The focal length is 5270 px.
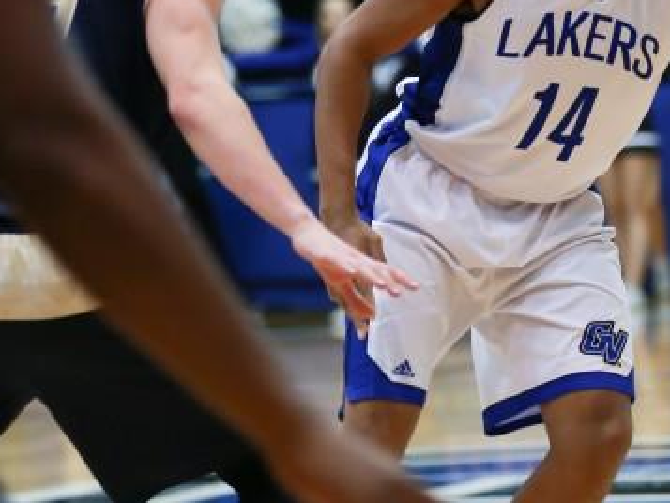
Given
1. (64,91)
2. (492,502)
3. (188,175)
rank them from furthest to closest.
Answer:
(188,175) > (492,502) > (64,91)

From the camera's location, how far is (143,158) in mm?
3996

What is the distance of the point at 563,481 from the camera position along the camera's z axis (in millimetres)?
9852

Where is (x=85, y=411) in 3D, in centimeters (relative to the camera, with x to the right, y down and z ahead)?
(-39, 25, 826)

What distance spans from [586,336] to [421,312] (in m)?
0.34

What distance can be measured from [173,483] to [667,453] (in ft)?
31.4

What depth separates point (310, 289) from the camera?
32.9 metres

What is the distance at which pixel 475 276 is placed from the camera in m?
10.3

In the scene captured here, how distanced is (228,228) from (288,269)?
0.52m

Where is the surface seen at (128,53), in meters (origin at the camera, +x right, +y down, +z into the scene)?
(-0.32, -0.31, 8.29)

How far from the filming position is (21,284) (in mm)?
8210

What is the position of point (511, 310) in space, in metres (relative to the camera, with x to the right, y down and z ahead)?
(0.34, 0.12, 10.26)

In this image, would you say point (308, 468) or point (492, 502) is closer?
point (308, 468)

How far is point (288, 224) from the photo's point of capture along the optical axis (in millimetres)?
7193

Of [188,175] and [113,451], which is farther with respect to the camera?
[188,175]

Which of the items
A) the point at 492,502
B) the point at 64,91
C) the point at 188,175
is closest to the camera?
the point at 64,91

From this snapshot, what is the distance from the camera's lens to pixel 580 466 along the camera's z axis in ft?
32.2

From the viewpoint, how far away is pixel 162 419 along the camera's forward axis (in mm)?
8093

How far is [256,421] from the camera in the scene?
404 centimetres

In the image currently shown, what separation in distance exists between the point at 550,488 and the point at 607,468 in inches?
4.5

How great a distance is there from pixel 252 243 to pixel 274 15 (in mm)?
1812

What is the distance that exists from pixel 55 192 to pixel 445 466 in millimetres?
13903
